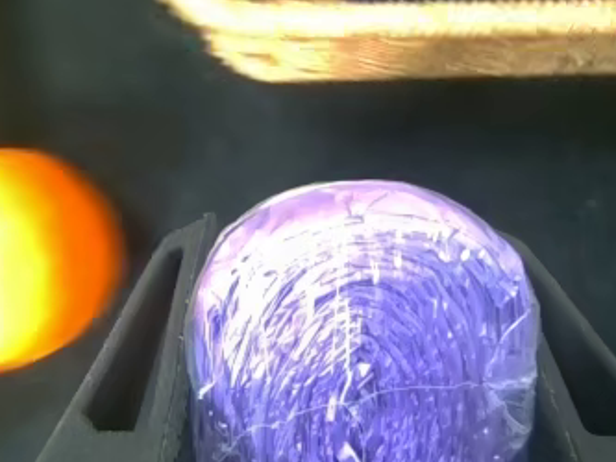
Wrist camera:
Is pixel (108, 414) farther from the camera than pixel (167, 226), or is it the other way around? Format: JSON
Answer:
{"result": "pixel (167, 226)"}
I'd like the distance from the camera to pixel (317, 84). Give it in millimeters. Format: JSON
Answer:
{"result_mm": 223}
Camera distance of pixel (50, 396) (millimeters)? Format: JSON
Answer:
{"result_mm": 237}
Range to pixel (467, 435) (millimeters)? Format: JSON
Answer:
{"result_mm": 78}
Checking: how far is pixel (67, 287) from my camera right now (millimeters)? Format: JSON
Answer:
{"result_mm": 179}
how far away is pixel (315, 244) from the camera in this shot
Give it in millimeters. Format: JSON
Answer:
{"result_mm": 82}
